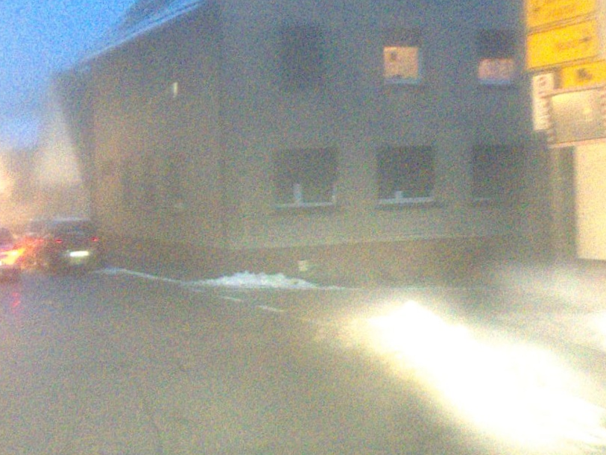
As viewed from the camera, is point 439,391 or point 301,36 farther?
point 301,36

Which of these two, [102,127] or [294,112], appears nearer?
[294,112]

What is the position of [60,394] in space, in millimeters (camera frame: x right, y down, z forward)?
(-2216, 1454, 11115)

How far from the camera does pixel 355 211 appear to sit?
102ft

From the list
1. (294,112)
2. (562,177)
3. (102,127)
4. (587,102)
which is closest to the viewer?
(587,102)

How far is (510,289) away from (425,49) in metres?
6.46

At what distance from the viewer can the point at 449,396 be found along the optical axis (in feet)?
35.0

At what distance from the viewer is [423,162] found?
105 feet

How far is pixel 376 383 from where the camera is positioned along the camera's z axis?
11.6 meters

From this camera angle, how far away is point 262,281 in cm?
2867

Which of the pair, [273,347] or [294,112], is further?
[294,112]

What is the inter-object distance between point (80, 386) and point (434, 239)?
2099cm

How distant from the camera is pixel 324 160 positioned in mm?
30969

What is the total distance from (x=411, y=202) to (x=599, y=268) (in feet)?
48.8

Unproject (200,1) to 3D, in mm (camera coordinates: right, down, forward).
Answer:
(-2524, -5283, 29745)

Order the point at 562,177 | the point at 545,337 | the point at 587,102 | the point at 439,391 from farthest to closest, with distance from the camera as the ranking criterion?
the point at 562,177, the point at 587,102, the point at 545,337, the point at 439,391

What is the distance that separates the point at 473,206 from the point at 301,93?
5749 millimetres

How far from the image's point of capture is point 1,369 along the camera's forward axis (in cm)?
1303

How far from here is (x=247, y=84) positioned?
2999 centimetres

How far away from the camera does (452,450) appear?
8209 millimetres

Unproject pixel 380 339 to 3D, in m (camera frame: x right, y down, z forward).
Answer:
(0.89, 1.22, 13.80)

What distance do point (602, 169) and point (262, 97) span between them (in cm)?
1441

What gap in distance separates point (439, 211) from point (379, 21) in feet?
16.7
